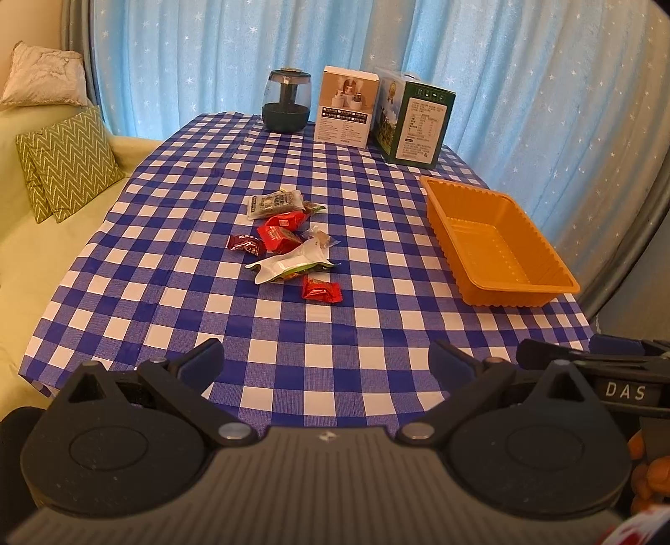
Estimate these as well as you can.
closer one? the grey printed packet at column 274, row 203 / the white-and-green pouch at column 293, row 265
The white-and-green pouch, I think.

At what distance from the camera does the dark red candy at column 245, row 243 appear?
Its depth is about 0.399 m.

what is distance of the small red packet at column 320, row 290 to the camera
About 0.359 m.

Give me the depth of the point at column 198, row 57.
0.913 m, roughly.

Say the depth of the point at column 499, row 157.
I'd estimate 0.941 m.

